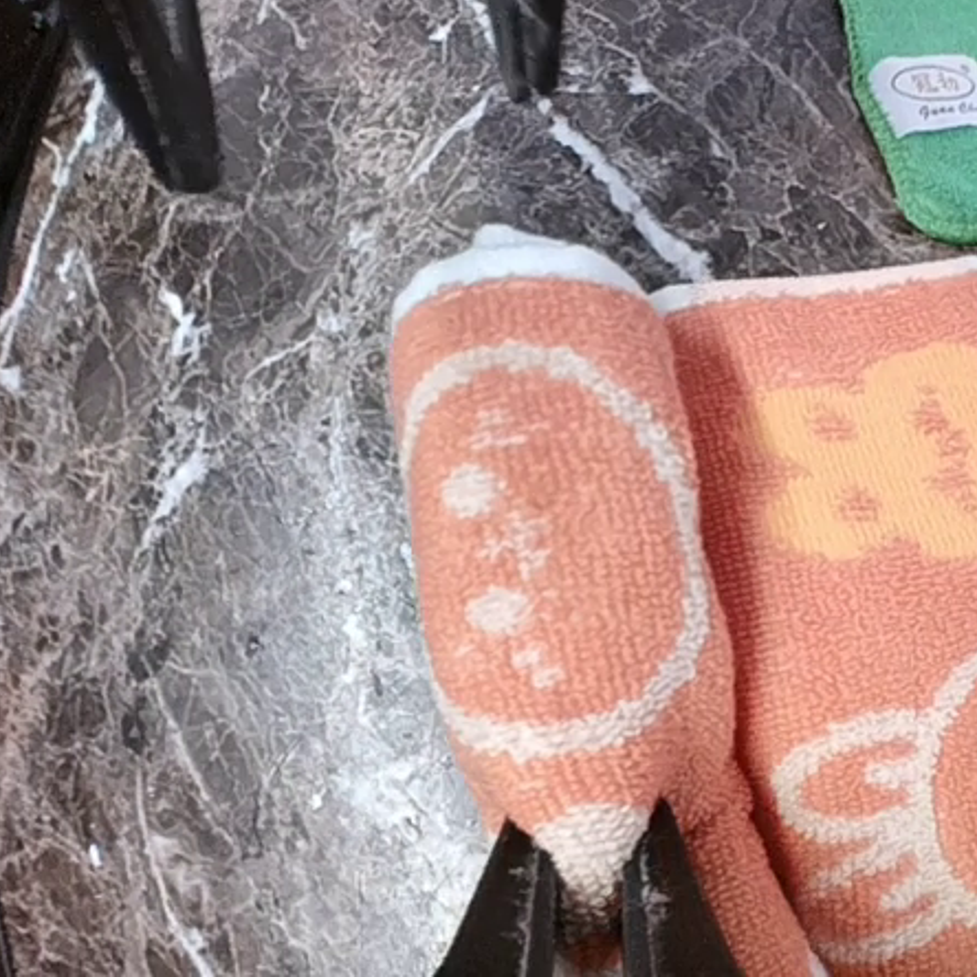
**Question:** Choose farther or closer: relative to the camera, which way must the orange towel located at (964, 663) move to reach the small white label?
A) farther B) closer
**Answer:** A

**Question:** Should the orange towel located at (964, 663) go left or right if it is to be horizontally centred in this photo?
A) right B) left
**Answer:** B

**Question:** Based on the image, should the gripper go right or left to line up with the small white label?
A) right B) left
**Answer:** A

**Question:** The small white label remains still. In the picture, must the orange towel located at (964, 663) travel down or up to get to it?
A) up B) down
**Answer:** A

